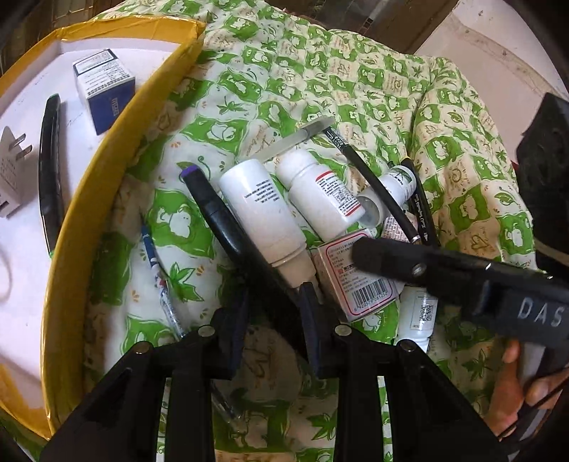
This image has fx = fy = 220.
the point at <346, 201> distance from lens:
12.5 cm
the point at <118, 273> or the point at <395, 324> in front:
the point at <118, 273>
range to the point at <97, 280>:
8.2 cm
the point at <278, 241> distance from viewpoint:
11.3 cm
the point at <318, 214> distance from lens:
13.0 cm
